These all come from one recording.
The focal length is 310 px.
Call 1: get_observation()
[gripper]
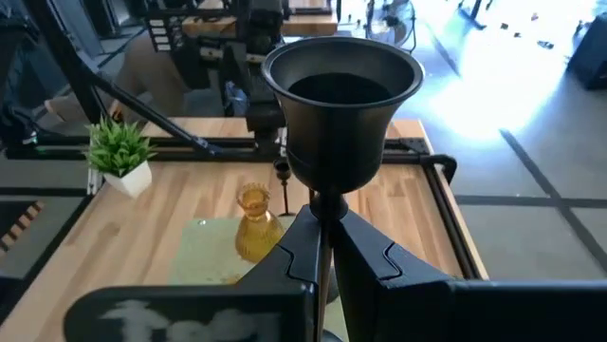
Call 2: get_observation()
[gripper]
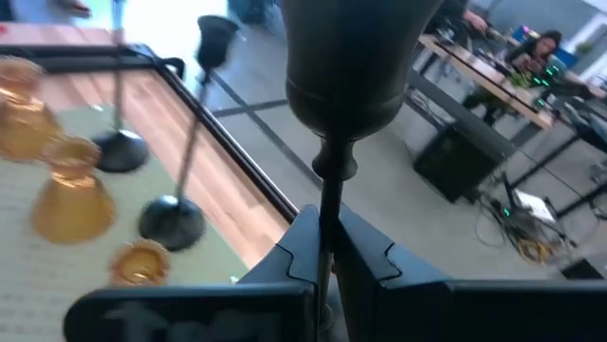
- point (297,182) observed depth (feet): 6.5
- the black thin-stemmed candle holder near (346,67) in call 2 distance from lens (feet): 0.2
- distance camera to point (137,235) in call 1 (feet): 1.9
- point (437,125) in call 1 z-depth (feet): 7.8
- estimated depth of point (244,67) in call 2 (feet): 9.2
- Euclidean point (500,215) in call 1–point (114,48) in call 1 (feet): 13.2
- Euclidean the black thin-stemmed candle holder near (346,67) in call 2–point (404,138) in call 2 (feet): 10.3
